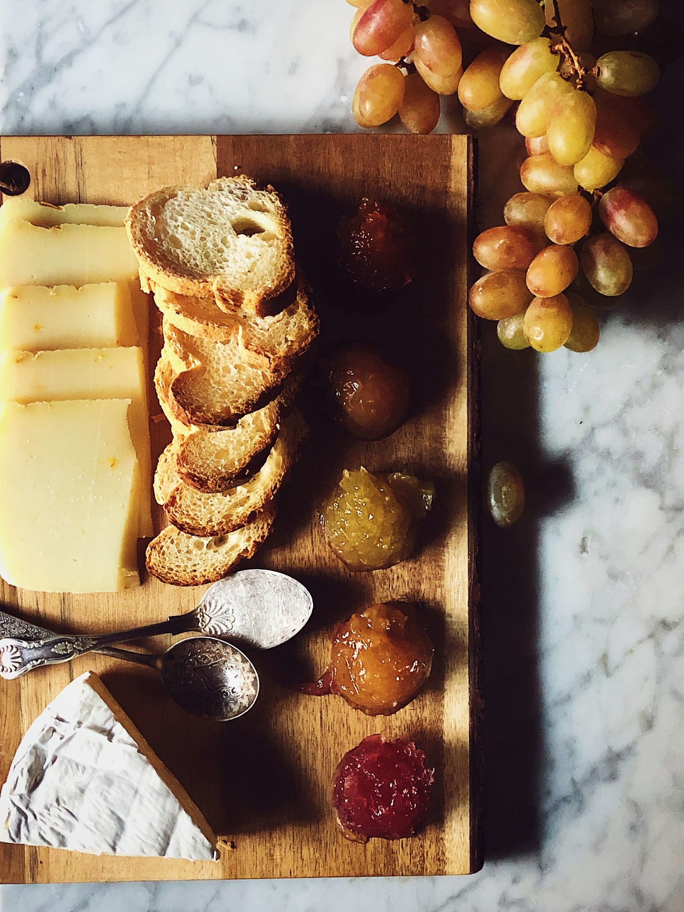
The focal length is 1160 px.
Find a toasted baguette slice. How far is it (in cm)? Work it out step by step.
Pixel: (246, 326)
Opposite edges: (157, 305), (314, 338)
Apparent size = sqrt((314 - 157)**2 + (338 - 305)**2) = 160 px
True size ~ 5.8 cm
Depth = focal length * true size / apparent size = 1160 * 5.8 / 160 = 42.0 cm
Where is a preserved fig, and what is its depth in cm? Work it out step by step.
Pixel: (378, 659)
Opposite edges: (340, 696), (416, 623)
Apparent size = sqrt((416 - 340)**2 + (696 - 623)**2) = 105 px
True size ~ 3.9 cm
Depth = focal length * true size / apparent size = 1160 * 3.9 / 105 = 43.1 cm
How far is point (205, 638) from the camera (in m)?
0.442
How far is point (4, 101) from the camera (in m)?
0.468
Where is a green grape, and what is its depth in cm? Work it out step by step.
Pixel: (438, 54)
Opposite edges: (430, 15), (446, 94)
Apparent size = sqrt((446 - 430)**2 + (94 - 15)**2) = 81 px
True size ~ 2.9 cm
Depth = focal length * true size / apparent size = 1160 * 2.9 / 81 = 41.5 cm
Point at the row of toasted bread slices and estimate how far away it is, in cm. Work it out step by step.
Pixel: (223, 368)
Opposite edges: (221, 576), (223, 180)
Apparent size = sqrt((223 - 221)**2 + (576 - 180)**2) = 396 px
True size ~ 14.5 cm
Depth = focal length * true size / apparent size = 1160 * 14.5 / 396 = 42.5 cm
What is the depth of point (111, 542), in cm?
44.2
